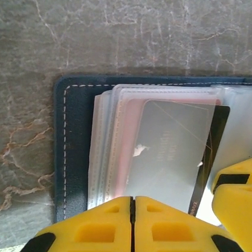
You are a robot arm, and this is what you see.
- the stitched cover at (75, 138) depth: 9 cm
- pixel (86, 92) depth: 9 cm
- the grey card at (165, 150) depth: 11 cm
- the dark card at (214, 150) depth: 13 cm
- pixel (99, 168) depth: 10 cm
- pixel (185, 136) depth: 11 cm
